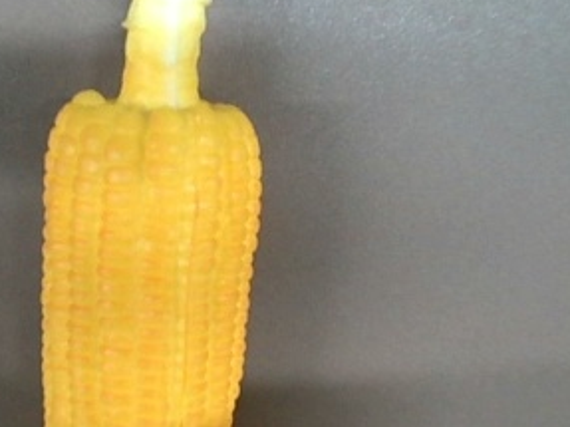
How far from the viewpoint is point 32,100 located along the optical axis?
198 millimetres

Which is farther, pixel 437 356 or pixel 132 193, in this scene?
pixel 437 356

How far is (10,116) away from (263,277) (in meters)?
0.079

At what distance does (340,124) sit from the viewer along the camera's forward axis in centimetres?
20.4

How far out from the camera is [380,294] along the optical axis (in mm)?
215

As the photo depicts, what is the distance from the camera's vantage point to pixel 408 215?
211 millimetres

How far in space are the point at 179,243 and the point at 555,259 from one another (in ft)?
0.350

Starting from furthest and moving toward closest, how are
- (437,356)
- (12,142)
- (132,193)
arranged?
(437,356), (12,142), (132,193)

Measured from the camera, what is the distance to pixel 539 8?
0.200m

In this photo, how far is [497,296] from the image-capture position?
21.7 centimetres

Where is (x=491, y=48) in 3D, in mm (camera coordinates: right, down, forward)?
(51, -40, 202)

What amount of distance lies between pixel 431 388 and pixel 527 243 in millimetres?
49

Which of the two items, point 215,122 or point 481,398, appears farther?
point 481,398

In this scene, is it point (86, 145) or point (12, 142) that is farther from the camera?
point (12, 142)

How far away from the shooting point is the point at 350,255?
212 mm

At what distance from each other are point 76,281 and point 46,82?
56 millimetres

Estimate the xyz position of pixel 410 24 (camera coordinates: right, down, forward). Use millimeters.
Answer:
(30, -46, 199)

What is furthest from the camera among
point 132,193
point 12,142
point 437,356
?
point 437,356

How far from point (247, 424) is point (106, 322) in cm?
6.9

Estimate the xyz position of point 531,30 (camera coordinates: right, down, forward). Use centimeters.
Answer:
(6.0, -4.4, 20.1)

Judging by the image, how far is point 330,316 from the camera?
8.51 inches

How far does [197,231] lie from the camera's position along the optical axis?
171mm

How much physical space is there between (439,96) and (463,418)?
9.3 centimetres
